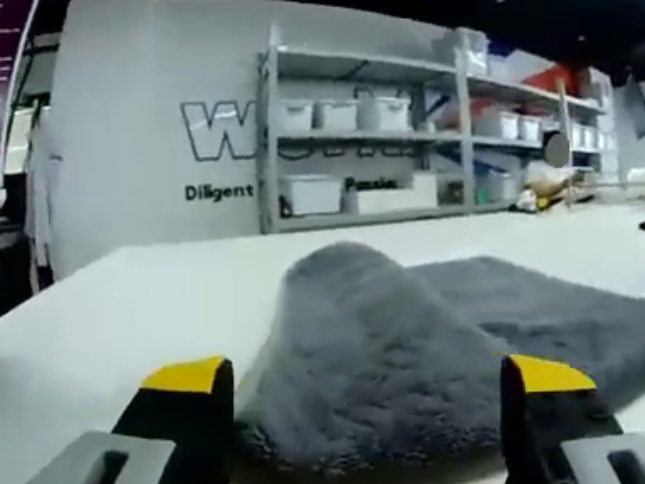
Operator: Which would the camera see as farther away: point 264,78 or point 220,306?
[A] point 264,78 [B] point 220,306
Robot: A
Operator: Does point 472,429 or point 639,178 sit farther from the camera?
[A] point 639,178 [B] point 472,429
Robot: A
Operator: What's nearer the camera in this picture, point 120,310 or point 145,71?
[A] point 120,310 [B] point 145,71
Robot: A
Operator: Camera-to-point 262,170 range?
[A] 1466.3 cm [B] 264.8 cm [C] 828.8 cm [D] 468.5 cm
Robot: B
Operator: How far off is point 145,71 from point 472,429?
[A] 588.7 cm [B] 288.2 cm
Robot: B
